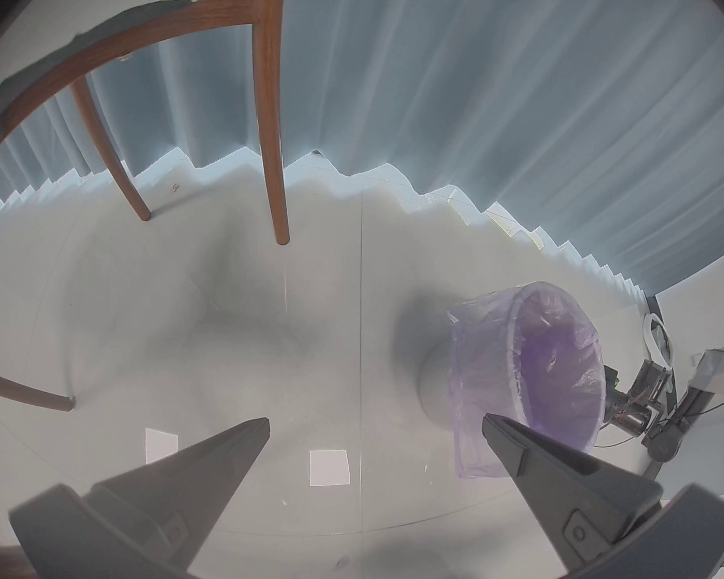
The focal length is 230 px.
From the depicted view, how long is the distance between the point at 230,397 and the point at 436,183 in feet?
2.176

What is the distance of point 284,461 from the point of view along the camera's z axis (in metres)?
0.293

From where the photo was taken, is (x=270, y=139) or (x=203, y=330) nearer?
(x=270, y=139)

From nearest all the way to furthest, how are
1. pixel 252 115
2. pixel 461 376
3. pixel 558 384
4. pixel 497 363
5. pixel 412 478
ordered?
pixel 497 363 → pixel 461 376 → pixel 558 384 → pixel 412 478 → pixel 252 115

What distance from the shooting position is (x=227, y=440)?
65mm

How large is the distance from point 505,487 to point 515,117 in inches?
33.74

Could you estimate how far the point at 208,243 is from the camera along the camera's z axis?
1.367 ft

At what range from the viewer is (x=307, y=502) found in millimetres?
270

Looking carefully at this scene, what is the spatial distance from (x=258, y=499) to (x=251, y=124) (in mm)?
752

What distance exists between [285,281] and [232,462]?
0.382 m

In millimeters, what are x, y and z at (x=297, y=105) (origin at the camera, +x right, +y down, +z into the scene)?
(-136, -388, 405)

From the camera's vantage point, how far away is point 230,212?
458 millimetres

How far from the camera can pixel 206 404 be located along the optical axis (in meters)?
0.301

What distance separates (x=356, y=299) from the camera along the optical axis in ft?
1.456

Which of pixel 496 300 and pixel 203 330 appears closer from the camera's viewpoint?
pixel 496 300

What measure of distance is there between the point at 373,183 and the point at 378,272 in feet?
0.937

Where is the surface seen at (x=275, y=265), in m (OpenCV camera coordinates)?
(-0.167, -0.048, 0.433)

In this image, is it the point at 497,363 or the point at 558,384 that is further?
the point at 558,384

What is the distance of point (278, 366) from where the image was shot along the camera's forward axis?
358 mm

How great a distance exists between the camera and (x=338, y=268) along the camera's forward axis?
18.27 inches

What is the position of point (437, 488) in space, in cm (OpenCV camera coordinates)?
(13.7, 36.2, 31.7)

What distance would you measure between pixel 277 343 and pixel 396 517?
37.2cm

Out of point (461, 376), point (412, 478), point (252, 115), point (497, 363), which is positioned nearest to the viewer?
point (497, 363)
